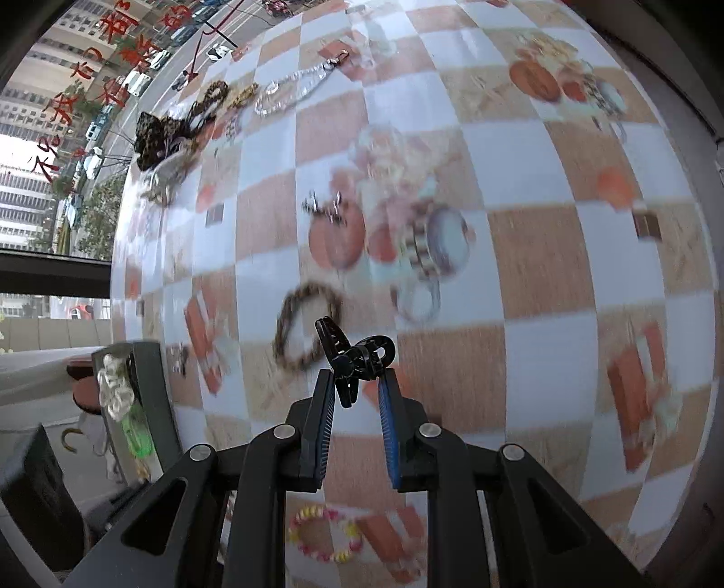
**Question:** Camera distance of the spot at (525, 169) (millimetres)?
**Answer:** 135 mm

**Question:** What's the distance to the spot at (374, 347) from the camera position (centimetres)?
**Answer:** 12.1 cm

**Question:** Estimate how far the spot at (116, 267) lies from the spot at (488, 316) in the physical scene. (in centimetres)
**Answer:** 50.3 cm

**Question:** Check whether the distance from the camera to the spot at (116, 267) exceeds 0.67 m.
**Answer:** No

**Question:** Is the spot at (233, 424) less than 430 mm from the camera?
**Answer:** Yes

